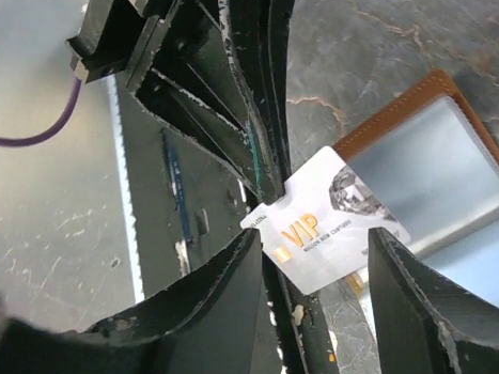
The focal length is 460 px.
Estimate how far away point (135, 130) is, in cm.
39.2
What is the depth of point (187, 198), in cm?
34.6
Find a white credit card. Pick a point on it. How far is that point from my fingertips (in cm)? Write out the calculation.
Where the fingertips would meet: at (314, 236), depth ≈ 14.9 cm
White credit card: at (315, 224), depth ≈ 21.3 cm
Ahead = object depth - fingertip depth = 21.3 - 14.9 = 6.4 cm
Right of the fingertips ≈ 0.0 cm
Down from the fingertips ≈ 0.2 cm
Total distance = √(ahead² + right² + down²) = √(6.4² + 0.0² + 0.2²) = 6.4 cm
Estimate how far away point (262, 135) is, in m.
0.193
